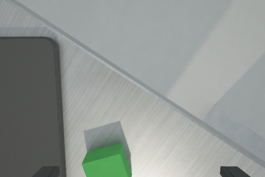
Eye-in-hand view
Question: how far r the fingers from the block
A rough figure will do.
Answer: 7 cm.

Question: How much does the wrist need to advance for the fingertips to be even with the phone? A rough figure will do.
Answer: 7 cm.

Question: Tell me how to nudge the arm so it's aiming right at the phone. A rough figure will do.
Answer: 10 cm left, then 1 cm up.

